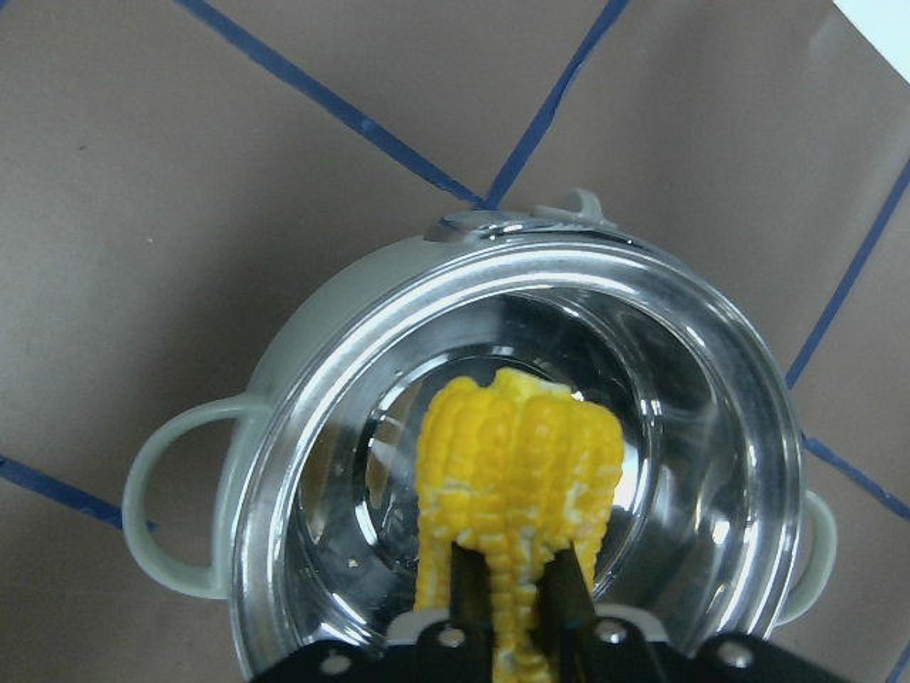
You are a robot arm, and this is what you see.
Operator: How far does the hand have to reach forward to get level with the pot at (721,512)? In centimeters, please.
Robot: About 14.9 cm.
Operator: Give the straight-line distance between the corn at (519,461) and the tool tip. In centimeters, please.
Robot: Looks like 3.3 cm.
Operator: If the gripper were to line up with the pot, would it shift left or right?
Robot: For the pot, it's right.
